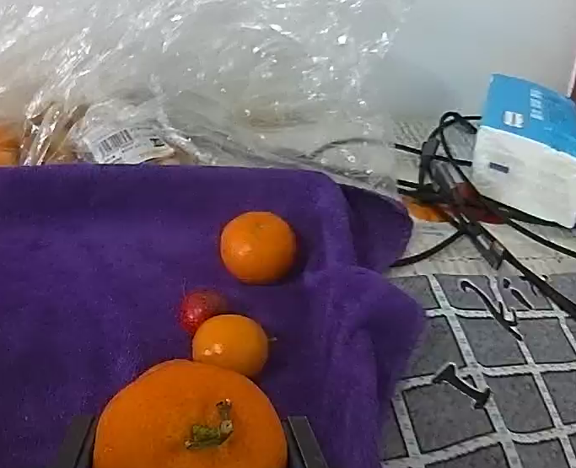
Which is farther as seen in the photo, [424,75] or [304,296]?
[424,75]

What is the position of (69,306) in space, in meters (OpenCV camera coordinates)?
(-0.111, 0.036, 0.248)

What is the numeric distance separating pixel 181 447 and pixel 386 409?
15.4cm

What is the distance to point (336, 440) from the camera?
18.7cm

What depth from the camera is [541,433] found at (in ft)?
0.711

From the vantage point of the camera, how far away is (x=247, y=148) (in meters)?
0.335

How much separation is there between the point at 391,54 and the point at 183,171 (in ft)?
0.825

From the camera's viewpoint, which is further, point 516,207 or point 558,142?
point 516,207

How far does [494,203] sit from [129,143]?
26.2 centimetres

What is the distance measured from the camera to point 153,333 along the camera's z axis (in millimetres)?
239

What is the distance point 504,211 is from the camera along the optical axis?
36.1 cm

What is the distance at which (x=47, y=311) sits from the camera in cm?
24.3

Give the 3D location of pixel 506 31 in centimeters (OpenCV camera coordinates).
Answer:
(21.8, -19.8, 44.9)

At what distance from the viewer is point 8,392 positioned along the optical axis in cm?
20.3

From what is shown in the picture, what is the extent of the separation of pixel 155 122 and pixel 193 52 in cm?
6.3

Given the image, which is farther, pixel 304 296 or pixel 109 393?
pixel 304 296

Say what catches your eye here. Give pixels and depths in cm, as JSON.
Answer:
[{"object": "mandarin", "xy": [257, 247], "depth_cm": 26.2}, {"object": "small red fruit", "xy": [202, 308], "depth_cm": 23.4}, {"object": "purple towel", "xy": [44, 264], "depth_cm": 27.0}, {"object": "grey checked cloth", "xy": [559, 365], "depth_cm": 25.4}]

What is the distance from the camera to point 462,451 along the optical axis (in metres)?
0.204
